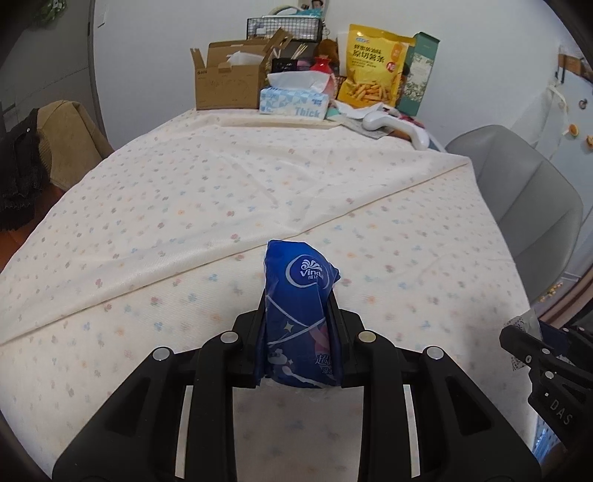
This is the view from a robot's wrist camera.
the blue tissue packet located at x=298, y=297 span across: 2.7 centimeters
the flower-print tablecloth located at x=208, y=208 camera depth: 22.2 centimeters
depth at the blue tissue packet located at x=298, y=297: 9.7 centimeters
